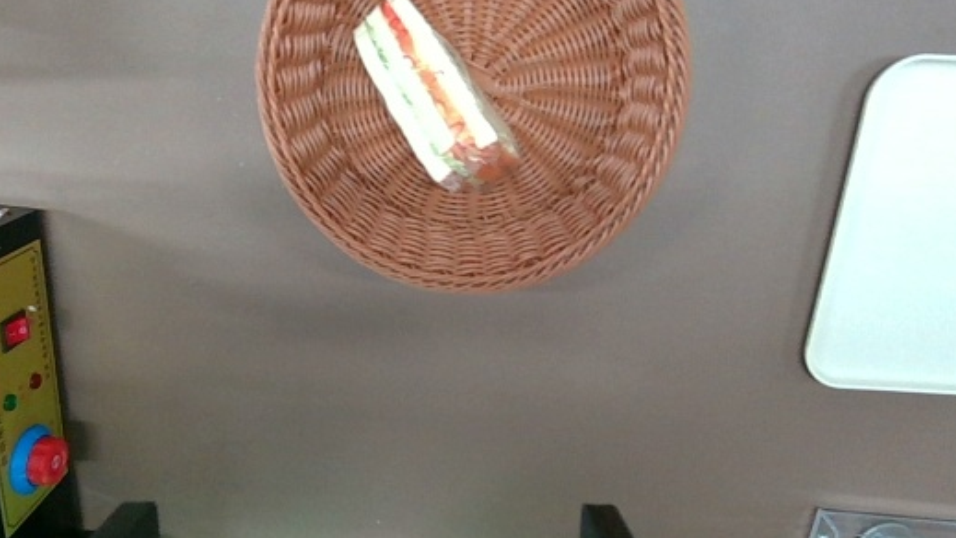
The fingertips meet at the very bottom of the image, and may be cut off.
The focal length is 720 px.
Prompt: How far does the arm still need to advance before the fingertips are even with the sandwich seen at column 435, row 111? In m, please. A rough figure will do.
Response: approximately 0.30 m

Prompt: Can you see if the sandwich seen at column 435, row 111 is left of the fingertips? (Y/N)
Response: N

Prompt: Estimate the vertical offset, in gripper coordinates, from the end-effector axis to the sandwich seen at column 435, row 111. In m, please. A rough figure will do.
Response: up 0.11 m

